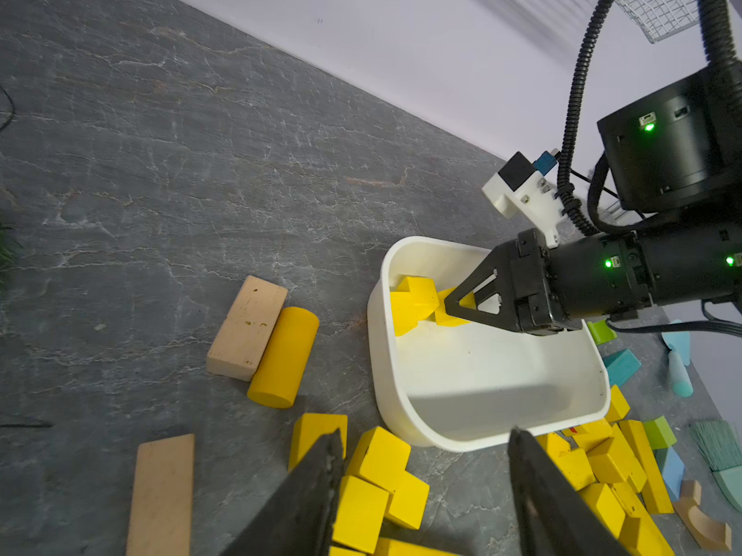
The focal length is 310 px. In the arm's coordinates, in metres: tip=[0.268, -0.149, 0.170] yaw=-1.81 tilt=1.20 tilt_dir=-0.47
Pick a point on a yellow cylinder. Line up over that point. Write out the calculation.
Yellow cylinder: at (285, 356)
Spot straight below the gripper: (293, 495)
Offset right in the picture ~ -0.030 m
Offset up in the picture ~ 0.071 m
Picture right, in the arm's axes = (cos(yaw), sin(yaw)) = (cos(-1.81), sin(-1.81)) = (-0.237, -0.972)
Picture up, in the arm's axes = (-sin(yaw), cos(yaw)) = (0.972, -0.237)
Move = offset right * picture right + offset up * picture up = -0.030 * (-0.237, -0.972) + 0.071 * (0.972, -0.237) = (0.076, 0.012) m
Target = tip + move = (0.268, -0.149) + (0.076, 0.012) = (0.344, -0.137) m
Distance to move = sqrt(0.076**2 + 0.012**2) = 0.077 m
Lined up before moving (within 0.02 m)? 0.077 >= 0.02, so no
